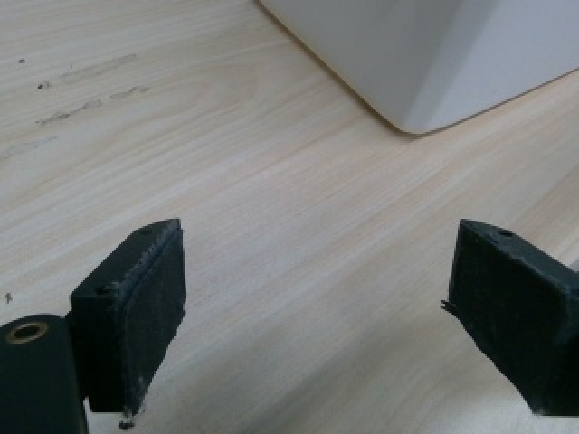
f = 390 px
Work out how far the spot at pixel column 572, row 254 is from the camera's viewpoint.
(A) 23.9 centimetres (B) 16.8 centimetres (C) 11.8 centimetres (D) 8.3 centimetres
(B) 16.8 centimetres
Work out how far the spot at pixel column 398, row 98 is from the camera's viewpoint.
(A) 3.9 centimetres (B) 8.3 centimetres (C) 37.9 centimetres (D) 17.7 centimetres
(D) 17.7 centimetres
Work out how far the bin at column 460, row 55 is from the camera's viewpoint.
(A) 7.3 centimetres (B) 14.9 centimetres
(B) 14.9 centimetres
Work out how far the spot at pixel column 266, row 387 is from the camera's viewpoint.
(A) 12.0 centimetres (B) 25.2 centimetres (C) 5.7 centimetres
(A) 12.0 centimetres
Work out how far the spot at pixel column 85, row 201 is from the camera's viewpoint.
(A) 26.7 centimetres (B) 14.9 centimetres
(B) 14.9 centimetres
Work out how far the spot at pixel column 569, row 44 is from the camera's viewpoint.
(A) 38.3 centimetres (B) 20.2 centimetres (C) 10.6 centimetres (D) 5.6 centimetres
(B) 20.2 centimetres
